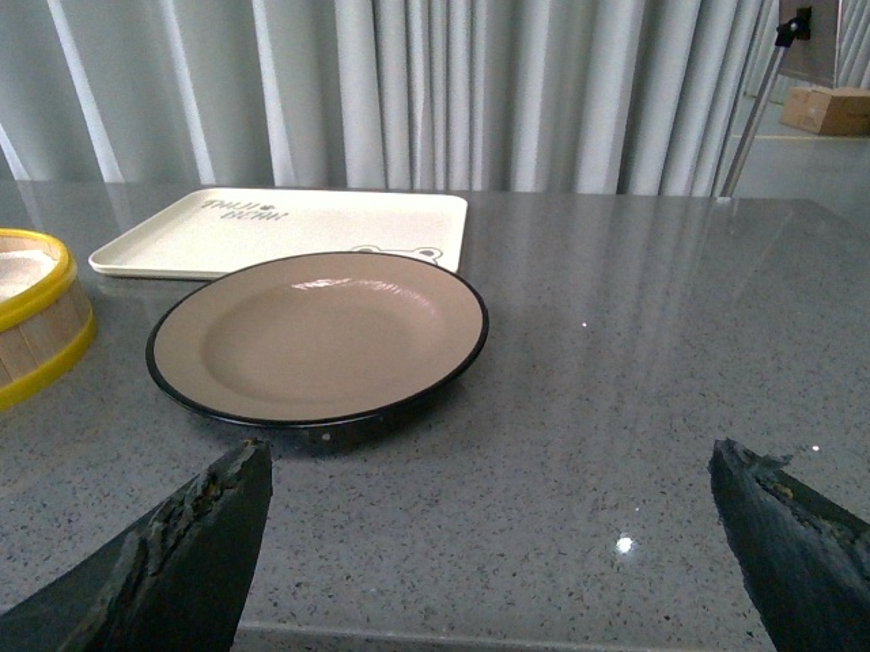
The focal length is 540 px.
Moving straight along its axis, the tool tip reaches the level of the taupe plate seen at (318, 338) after 27.1 cm.
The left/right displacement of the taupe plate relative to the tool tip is 9.6 cm to the left.
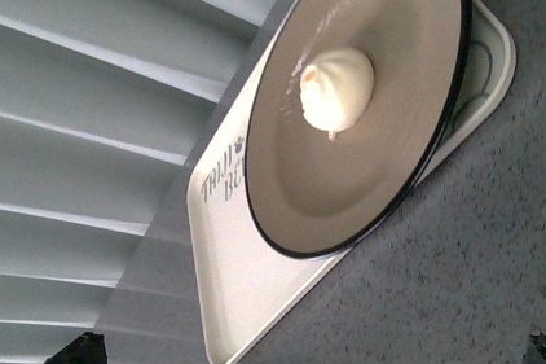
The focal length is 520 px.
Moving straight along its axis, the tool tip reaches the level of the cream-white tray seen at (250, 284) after 31.4 cm.
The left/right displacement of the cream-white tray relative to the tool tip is 1.9 cm to the left.
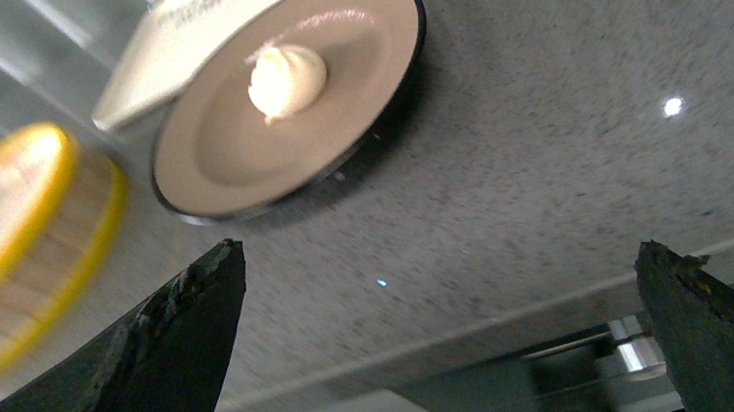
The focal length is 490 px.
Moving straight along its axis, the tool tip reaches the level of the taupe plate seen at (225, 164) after 21.2 cm.
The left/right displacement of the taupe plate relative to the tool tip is 12.4 cm to the left.
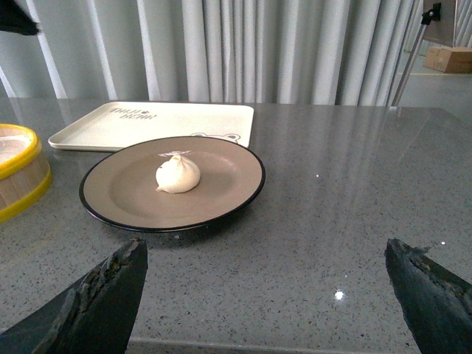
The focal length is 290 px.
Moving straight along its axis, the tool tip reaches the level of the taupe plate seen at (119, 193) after 22.8 cm.
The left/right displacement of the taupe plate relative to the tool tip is 15.3 cm to the left.
